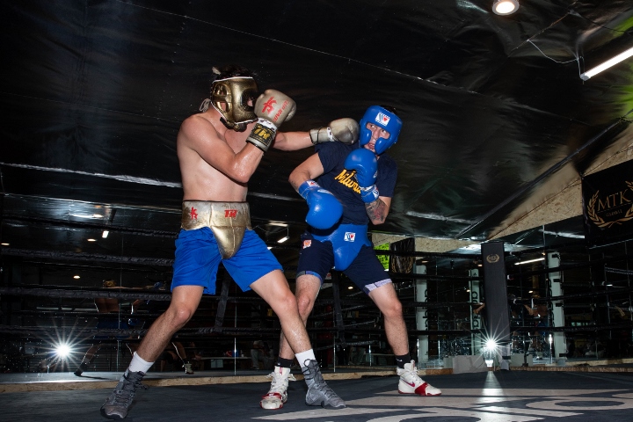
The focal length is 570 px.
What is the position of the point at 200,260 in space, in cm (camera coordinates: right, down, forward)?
(-47, 20, 229)

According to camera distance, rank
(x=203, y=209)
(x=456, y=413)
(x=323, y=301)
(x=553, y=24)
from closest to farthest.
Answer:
(x=456, y=413) → (x=203, y=209) → (x=553, y=24) → (x=323, y=301)

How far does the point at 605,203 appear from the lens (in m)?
5.95

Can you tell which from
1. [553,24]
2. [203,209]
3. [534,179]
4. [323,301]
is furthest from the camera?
[534,179]

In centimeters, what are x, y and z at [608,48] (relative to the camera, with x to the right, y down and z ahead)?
(216, -120, 423)

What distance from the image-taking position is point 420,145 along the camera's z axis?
5066 mm

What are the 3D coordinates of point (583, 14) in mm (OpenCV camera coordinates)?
(1785, -1315, 3822)

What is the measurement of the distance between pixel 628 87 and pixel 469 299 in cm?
320

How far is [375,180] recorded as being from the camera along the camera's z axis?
288 cm

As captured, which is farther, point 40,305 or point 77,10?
point 40,305

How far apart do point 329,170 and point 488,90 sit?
214 centimetres

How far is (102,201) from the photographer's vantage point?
5598 millimetres

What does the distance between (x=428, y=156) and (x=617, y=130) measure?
73.8 inches

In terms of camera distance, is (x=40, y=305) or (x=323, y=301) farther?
(x=40, y=305)

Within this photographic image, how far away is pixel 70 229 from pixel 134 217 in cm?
77

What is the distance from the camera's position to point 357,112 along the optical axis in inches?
177

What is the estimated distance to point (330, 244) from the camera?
289cm

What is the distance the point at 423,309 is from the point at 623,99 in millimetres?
3513

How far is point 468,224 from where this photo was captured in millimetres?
6715

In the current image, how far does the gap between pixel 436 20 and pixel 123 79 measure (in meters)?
2.12

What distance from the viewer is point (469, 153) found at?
5.29 metres

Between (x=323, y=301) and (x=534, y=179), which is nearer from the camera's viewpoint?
(x=323, y=301)

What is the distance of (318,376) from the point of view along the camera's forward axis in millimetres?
2230
